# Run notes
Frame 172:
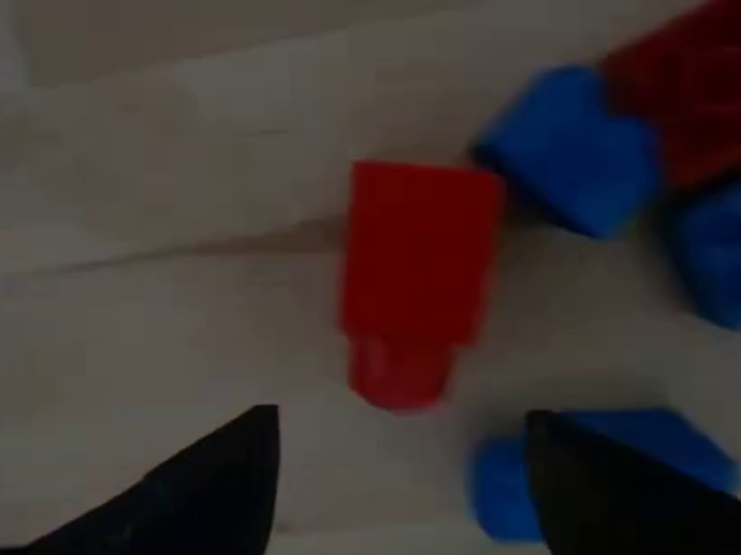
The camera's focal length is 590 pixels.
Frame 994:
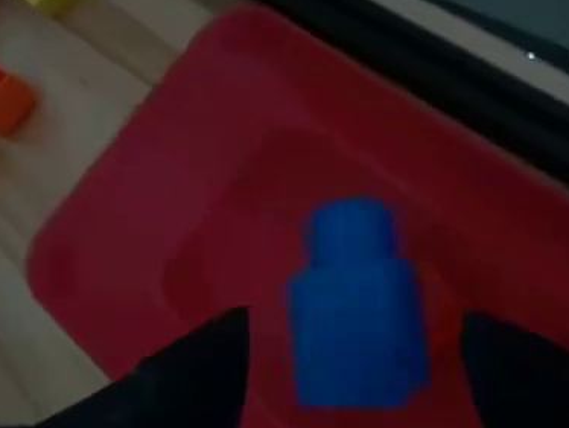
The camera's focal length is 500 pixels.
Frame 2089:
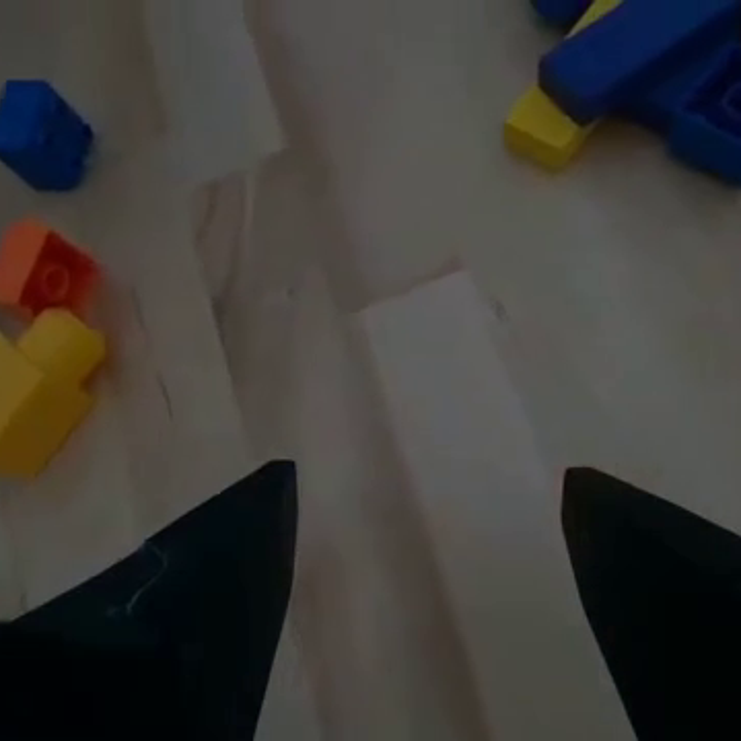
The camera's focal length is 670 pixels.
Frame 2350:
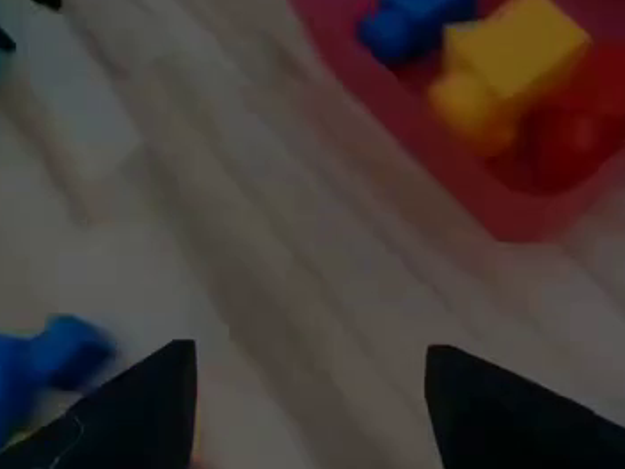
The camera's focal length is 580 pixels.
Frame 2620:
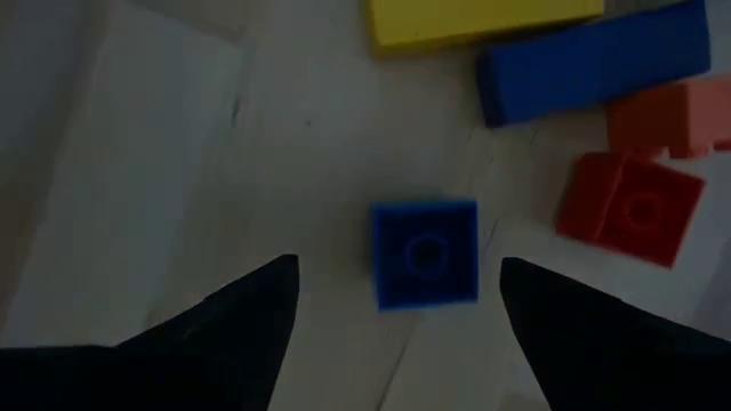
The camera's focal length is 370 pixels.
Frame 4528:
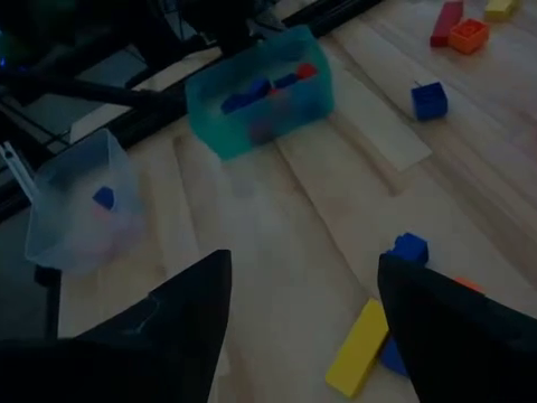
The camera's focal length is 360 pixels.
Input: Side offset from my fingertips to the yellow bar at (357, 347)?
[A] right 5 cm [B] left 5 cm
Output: A
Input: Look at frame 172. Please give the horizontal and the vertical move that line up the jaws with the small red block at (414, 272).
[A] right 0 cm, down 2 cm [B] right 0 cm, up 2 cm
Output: B
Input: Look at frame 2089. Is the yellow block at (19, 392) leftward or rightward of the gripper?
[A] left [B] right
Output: A
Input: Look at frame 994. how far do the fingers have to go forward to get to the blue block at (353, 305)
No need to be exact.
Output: 2 cm
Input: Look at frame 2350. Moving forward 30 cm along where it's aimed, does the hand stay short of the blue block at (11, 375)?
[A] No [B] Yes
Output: A
